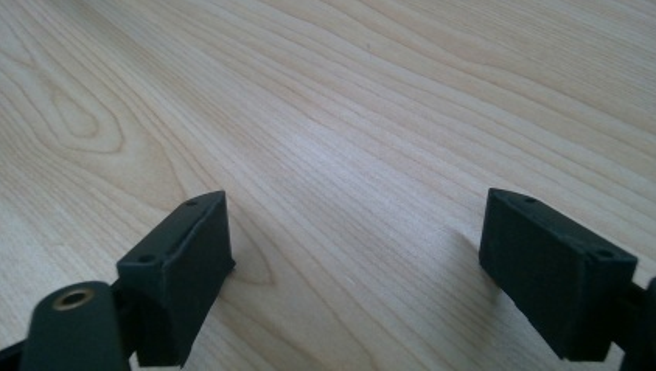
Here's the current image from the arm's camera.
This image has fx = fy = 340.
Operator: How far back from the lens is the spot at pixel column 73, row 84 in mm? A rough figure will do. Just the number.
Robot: 137
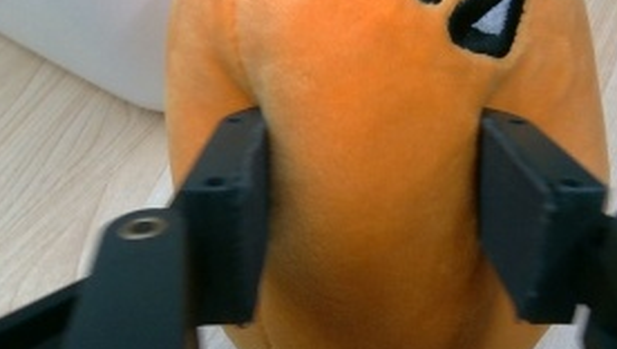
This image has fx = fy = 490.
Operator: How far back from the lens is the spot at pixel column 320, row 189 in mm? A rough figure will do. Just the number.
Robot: 91
